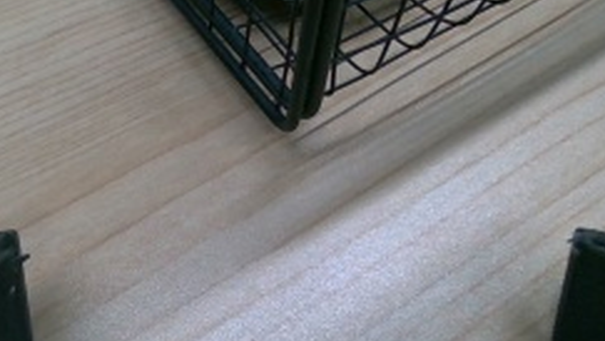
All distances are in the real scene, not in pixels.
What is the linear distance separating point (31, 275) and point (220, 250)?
37 mm

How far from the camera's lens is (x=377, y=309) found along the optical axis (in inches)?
3.97

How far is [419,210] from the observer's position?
4.46 inches

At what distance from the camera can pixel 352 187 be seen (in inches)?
4.50

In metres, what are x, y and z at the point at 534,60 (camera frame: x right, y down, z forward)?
(0.054, -0.025, 0.138)

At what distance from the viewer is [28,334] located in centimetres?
8.5

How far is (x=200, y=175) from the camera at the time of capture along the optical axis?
0.11 meters

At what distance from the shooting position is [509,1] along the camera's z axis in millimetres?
148

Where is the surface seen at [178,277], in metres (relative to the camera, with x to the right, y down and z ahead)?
(-0.024, 0.020, 0.100)

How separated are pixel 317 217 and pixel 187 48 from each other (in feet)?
0.18

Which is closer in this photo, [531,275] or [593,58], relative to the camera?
[531,275]

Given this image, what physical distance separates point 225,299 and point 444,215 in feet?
0.16

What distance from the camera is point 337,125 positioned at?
0.401 feet

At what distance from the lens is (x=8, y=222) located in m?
0.10

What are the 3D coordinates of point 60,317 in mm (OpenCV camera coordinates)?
(-45, 27, 93)

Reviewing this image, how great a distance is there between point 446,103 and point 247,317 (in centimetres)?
6.7

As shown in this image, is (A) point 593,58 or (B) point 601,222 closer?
(B) point 601,222

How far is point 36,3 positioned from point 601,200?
0.455ft

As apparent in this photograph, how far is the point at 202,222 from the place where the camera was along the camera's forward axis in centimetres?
10.6

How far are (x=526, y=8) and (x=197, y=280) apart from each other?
108 millimetres
